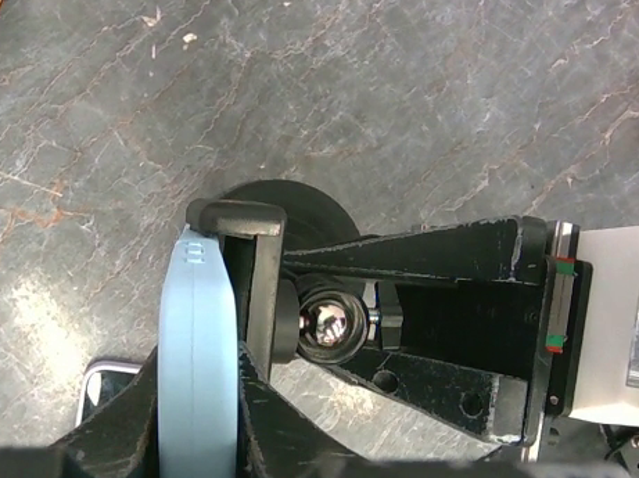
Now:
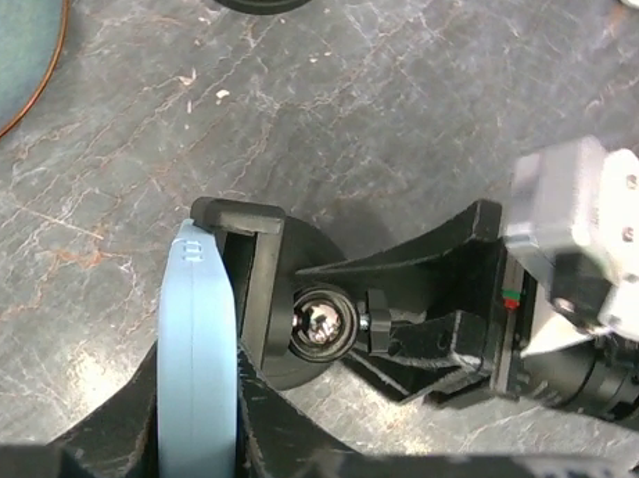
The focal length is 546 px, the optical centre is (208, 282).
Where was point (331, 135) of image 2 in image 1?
[303, 87]
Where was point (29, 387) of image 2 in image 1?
out of view
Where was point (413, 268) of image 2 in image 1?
moved
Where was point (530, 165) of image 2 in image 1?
moved
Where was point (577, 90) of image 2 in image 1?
[545, 48]
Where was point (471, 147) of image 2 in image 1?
[441, 104]
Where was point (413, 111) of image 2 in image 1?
[386, 64]
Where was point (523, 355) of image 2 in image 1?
moved
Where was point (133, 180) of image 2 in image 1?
[93, 132]
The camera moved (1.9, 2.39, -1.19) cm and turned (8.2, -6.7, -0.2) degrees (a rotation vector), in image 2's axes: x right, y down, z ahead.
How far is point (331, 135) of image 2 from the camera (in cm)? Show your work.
In image 1: (303, 87)
Lens distortion: small
Without the rotation = (303, 87) rotated by (-8.2, 6.7, 0.2) degrees = (366, 168)
Shift in x = 366 - 331 = 35 px
Pixels from centre = 366 - 208 = 158 px
Depth = (focal length * move right - pixels from centre * move ahead) / shift = (546 * 1.9 - 158 * (-1.19)) / 35 = (1037.4 - (-188.02)) / 35 = 1225.42 / 35 = 35.0 cm
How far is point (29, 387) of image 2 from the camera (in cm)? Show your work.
In image 1: out of view, so can't triangulate
Estimated depth ≈ 35.1 cm
